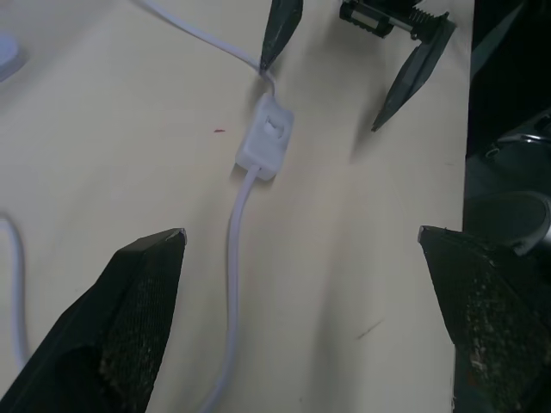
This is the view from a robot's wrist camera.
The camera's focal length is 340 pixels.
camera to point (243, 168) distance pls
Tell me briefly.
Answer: It's roughly 21.2 centimeters from the lens.
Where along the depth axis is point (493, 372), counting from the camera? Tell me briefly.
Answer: About 6.9 centimeters.
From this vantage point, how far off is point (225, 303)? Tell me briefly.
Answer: Looks like 16.9 centimeters.
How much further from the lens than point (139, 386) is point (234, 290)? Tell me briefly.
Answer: 10.5 centimeters behind.
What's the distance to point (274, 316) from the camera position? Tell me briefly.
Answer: Depth: 16.9 centimeters.
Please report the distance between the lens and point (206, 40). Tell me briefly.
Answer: About 27.2 centimeters from the camera.
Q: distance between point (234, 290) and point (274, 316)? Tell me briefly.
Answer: That's roughly 2.4 centimeters.
